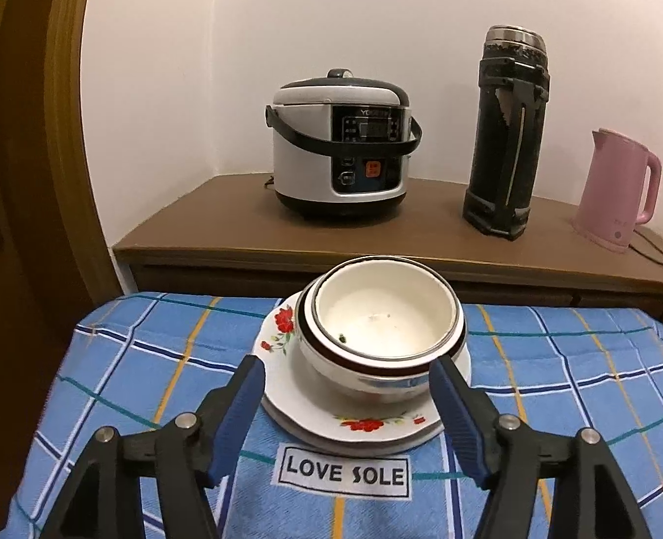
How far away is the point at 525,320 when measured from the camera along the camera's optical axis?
31.0cm

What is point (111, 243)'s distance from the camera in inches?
14.87

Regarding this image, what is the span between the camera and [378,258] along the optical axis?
9.99 inches

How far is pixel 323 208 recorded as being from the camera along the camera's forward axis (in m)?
0.41

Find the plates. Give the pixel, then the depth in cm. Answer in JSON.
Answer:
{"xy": [357, 422], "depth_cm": 18.7}

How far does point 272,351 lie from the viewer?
239 mm

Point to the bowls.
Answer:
[386, 331]

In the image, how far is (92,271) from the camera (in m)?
0.33

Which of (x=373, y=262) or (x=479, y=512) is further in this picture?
(x=373, y=262)

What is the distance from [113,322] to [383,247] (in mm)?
351

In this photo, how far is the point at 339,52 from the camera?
21.91 inches

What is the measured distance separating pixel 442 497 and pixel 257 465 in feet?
0.44

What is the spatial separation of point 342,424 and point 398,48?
0.72m

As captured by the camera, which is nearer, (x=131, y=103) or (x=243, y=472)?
(x=243, y=472)

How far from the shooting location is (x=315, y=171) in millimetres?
378

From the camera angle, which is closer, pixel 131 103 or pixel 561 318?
pixel 561 318

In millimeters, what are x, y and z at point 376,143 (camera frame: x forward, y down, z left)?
(358, -161, -55)

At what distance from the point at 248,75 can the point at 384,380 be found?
28.28 inches

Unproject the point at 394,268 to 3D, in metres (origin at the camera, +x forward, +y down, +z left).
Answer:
(0.251, -0.001, -0.053)
